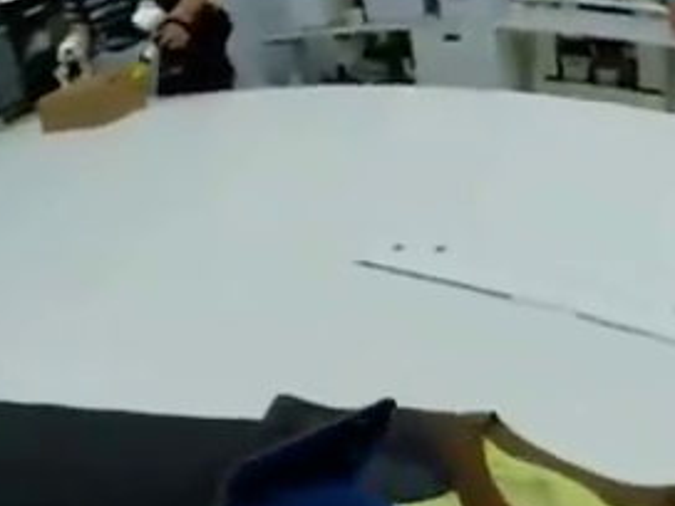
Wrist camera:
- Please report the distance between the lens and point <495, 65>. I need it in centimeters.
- Around 203.1 cm
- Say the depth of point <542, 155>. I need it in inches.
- Around 23.0 in
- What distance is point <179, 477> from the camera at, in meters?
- Around 0.238 m
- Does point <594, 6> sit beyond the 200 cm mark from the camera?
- Yes
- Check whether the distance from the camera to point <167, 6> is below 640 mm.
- No
